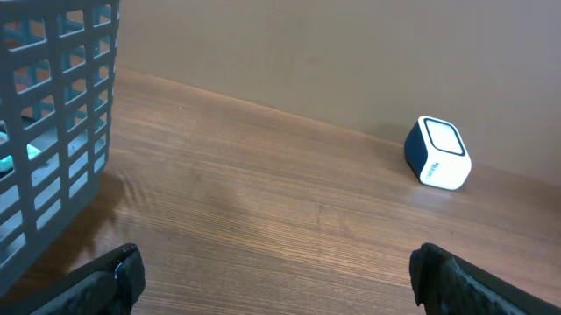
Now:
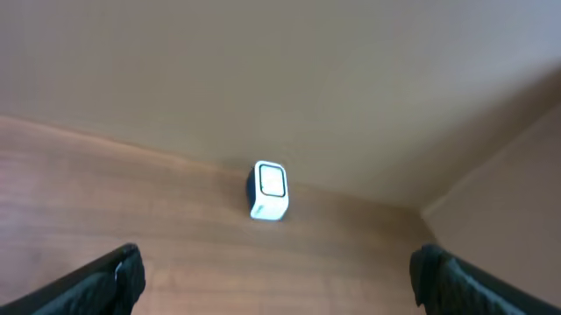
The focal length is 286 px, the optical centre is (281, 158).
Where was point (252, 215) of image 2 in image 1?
[423, 179]
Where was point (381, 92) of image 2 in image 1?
out of view
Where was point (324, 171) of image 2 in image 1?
[504, 140]
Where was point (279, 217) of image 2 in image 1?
[459, 184]
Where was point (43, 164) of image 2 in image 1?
[201, 113]
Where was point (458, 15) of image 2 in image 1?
out of view
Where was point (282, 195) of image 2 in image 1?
[461, 154]
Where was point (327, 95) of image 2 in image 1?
[516, 18]
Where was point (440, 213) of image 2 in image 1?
out of view
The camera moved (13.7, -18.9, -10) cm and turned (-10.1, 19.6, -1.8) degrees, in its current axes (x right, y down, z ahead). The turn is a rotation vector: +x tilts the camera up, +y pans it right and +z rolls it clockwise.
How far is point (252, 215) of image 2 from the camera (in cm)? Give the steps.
Same point in image 1: (423, 179)
Lens distortion: small
With the camera's turn undone = (423, 179) rotated by (10.1, -19.6, 1.8) degrees = (315, 131)
Parallax in y = 131 - 215 = -84 px
Pixels from centre = 131 - 158 = -27 px
Depth = (focal length * move down - pixels from centre * move ahead) / parallax = (286 * (-18.9) - (-27) * (-10)) / (-84) = (-5405.4 - 270) / (-84) = -5675.4 / (-84) = 67.6 cm
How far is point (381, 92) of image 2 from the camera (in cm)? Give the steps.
Same point in image 1: out of view, so can't triangulate
Estimated depth ≈ 68.3 cm
